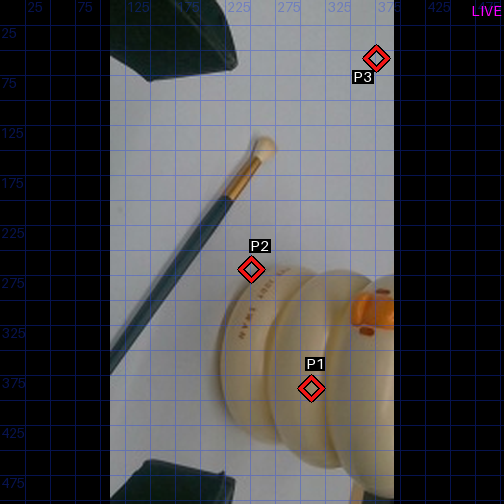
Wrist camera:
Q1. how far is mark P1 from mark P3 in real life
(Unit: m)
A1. 0.328 metres

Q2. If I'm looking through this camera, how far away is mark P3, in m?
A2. 0.375 metres

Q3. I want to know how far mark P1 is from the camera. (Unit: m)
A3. 0.180 metres

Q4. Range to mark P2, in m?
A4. 0.241 metres

